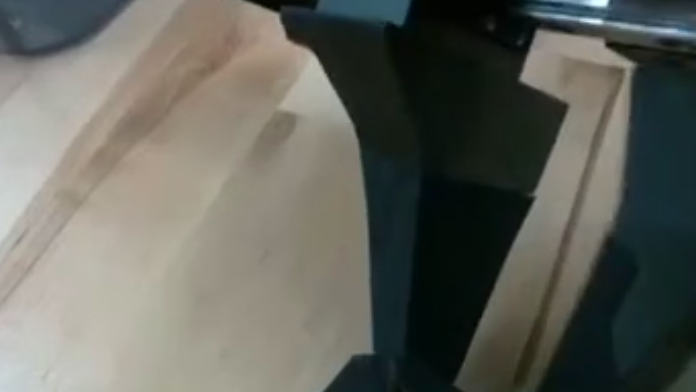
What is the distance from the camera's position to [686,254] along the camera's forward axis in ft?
0.287

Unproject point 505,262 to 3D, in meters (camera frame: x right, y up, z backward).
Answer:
(0.035, -0.015, -0.150)

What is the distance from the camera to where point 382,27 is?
0.104 m

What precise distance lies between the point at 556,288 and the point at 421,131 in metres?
0.055

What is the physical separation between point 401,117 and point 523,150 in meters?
0.036

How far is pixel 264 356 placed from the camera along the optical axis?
0.460ft

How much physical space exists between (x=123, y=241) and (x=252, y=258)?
35 millimetres

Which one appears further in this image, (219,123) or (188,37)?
(188,37)

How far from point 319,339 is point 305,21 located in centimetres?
6.6

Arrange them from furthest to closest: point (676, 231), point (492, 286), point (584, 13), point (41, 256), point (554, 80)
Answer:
1. point (554, 80)
2. point (41, 256)
3. point (492, 286)
4. point (584, 13)
5. point (676, 231)

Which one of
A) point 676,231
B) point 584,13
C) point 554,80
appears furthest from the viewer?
point 554,80

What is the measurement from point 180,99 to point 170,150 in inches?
0.84

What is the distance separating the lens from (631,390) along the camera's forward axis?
96 mm

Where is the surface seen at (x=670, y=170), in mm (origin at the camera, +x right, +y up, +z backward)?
(42, 3, -88)

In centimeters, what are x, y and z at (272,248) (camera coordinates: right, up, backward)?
(-1.8, -1.3, -16.0)

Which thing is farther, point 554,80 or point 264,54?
point 264,54

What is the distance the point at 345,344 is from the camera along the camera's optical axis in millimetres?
140

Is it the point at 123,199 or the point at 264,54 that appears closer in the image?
the point at 123,199

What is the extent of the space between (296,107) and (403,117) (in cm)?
8.6

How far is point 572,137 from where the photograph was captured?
17.2cm

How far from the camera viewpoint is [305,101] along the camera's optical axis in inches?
7.64

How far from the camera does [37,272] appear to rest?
0.532 ft

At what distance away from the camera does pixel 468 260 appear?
0.127 metres
